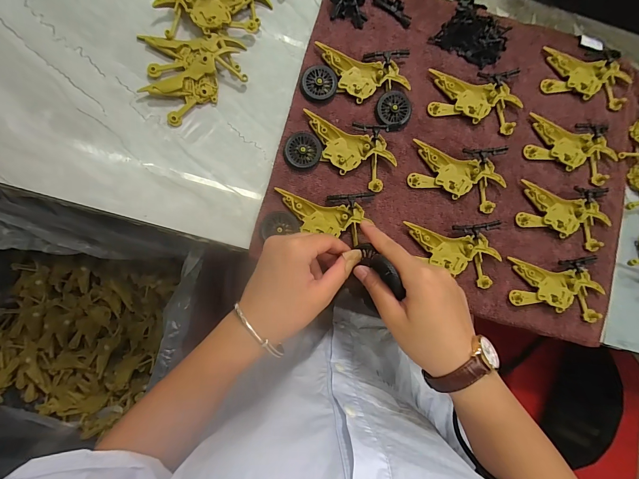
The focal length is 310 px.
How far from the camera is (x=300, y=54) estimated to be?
1.092 feet

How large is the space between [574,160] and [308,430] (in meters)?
0.385

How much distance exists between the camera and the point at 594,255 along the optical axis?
13.33 inches

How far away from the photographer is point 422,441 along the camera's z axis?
0.770 ft

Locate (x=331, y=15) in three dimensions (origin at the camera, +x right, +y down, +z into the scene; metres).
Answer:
(0.013, -0.242, 0.336)

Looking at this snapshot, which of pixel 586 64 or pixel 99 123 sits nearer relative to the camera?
pixel 99 123

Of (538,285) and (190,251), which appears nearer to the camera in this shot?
(538,285)

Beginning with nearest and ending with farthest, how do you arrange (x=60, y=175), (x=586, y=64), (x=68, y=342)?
(x=60, y=175) < (x=586, y=64) < (x=68, y=342)

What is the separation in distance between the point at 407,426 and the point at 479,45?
0.389 metres

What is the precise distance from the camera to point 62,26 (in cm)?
31.3

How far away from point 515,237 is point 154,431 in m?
0.386

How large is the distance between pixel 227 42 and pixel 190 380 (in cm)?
32.4

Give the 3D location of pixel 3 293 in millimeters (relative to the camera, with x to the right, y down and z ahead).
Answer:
(-617, 105, 609)

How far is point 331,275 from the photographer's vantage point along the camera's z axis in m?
0.265

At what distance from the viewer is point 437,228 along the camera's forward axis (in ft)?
1.088

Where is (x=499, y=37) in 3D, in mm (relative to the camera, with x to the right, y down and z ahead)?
(195, -219, 337)

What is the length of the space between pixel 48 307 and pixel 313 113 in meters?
0.672

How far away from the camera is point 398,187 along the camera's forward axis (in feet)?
1.089

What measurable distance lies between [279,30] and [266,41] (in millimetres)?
20

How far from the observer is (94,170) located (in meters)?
0.306

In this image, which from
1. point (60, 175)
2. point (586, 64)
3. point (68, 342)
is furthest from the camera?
point (68, 342)

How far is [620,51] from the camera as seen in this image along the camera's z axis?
0.367m

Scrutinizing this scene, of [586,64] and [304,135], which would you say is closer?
[304,135]
